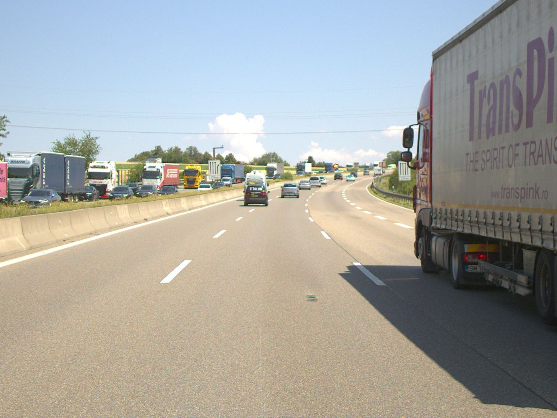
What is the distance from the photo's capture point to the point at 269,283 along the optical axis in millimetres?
19439

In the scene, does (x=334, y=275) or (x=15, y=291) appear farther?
(x=334, y=275)

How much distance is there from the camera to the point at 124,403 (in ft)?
28.3

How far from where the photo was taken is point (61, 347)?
456 inches

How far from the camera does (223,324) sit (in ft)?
44.6

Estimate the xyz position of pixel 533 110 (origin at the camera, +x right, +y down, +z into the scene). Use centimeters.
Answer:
(302, -116, 1416)

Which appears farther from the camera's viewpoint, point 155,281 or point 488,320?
point 155,281

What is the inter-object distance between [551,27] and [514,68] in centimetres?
204

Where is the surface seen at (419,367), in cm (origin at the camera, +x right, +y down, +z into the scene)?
(124, 139, 1051)

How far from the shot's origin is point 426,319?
14414 mm

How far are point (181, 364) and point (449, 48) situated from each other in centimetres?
1181

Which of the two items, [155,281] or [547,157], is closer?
[547,157]

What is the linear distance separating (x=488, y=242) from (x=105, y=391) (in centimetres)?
982

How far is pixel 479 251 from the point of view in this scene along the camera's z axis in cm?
1756

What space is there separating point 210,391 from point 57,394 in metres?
1.18

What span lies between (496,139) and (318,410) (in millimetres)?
8837

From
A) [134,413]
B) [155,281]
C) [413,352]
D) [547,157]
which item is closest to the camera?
[134,413]

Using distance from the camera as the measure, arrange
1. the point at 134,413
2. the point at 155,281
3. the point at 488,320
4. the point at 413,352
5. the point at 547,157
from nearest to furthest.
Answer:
the point at 134,413 → the point at 413,352 → the point at 547,157 → the point at 488,320 → the point at 155,281

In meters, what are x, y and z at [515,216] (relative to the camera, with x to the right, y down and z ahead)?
(3.00, 0.09, 15.19)

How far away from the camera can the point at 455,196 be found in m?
19.8

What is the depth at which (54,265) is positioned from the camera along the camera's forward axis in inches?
922

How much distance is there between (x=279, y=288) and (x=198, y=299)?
2318mm

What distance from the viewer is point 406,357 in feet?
36.4
